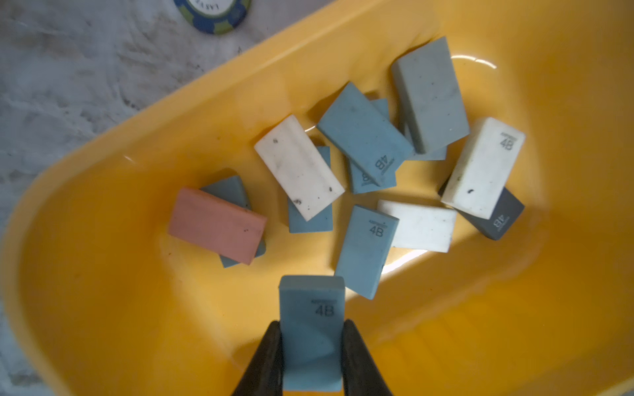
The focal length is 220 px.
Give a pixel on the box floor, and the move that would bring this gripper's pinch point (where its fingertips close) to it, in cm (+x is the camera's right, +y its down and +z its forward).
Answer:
[226,300], offset (-5.4, 0.4, 4.2)

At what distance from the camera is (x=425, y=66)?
11.1 centimetres

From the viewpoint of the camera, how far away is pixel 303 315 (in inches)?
3.32

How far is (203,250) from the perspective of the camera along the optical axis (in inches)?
5.26

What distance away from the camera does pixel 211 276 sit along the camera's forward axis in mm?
135

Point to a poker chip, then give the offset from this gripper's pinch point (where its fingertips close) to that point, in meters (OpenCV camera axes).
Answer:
(215, 13), offset (-0.050, -0.142, 0.018)

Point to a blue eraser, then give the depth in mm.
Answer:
(309,302), 84 mm

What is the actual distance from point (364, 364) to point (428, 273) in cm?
9.6

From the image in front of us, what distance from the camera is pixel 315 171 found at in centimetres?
11.6

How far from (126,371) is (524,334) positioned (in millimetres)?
206

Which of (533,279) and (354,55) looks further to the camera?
(533,279)

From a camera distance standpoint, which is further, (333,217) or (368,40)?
(333,217)

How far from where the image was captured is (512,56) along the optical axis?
4.57 inches

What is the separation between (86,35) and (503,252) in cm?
26.5

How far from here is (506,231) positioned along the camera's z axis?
141mm

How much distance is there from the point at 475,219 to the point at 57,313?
0.203 metres

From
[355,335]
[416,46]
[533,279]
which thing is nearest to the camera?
[355,335]

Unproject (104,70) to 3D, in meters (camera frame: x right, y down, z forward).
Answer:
(-0.110, -0.067, 0.117)

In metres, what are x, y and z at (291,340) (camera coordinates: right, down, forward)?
(-0.008, 0.048, 0.085)

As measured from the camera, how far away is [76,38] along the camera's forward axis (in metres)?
0.114
